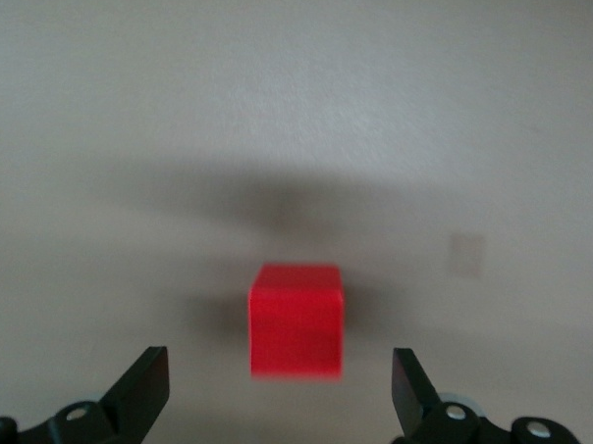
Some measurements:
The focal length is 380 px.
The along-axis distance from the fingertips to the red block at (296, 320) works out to 0.02m.
